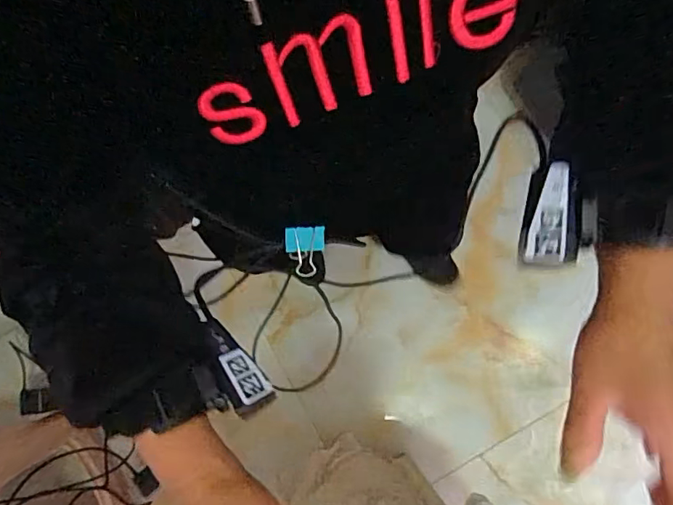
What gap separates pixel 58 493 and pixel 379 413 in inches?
26.76

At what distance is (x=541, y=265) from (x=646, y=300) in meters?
0.059

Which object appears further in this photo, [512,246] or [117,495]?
[512,246]

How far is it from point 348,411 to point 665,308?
1004 mm

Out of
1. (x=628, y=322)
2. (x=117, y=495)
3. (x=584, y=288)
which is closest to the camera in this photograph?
(x=628, y=322)

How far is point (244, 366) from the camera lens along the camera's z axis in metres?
0.349

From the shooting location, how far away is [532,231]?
337mm

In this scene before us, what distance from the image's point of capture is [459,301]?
1.287 metres

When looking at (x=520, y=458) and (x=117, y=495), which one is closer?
(x=117, y=495)

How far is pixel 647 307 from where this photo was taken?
313mm

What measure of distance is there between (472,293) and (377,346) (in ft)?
0.867

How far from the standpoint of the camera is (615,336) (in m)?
0.318

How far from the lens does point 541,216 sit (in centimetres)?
33.7

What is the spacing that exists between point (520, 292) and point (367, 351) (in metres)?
0.394

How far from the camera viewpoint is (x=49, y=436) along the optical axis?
109.4cm

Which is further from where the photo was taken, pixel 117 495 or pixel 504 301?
pixel 504 301

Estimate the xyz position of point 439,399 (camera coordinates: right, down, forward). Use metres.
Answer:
(0.240, 0.343, 1.229)

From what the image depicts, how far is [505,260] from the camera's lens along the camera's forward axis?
129.2 centimetres

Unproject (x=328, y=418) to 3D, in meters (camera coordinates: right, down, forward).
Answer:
(-0.020, 0.395, 1.237)

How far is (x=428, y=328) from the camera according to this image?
1.278m

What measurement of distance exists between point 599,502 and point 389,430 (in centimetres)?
48.6

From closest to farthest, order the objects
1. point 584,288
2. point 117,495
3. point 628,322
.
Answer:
point 628,322 < point 117,495 < point 584,288

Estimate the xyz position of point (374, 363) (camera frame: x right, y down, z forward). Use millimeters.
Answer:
(92, 270, 1269)
